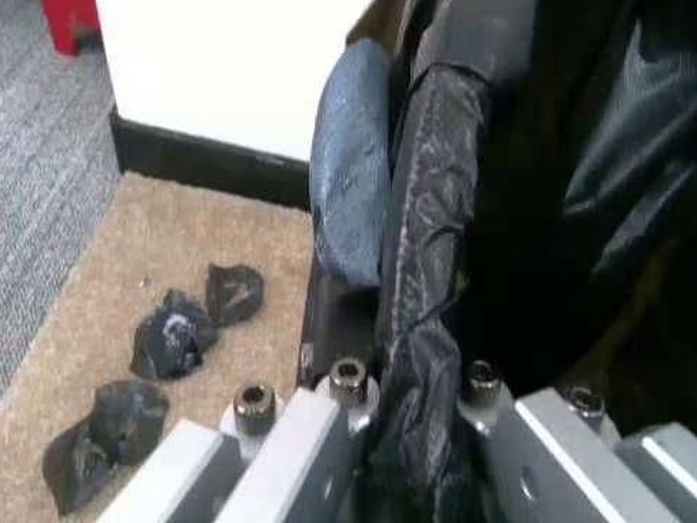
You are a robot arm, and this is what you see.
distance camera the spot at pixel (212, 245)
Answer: 20.4 inches or so.
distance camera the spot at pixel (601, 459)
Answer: 2.8 inches or so.
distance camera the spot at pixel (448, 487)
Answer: 3.4 inches or so.
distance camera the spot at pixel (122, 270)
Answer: 19.2 inches or so.
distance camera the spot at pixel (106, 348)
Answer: 17.3 inches or so.
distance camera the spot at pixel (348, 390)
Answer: 3.6 inches or so.
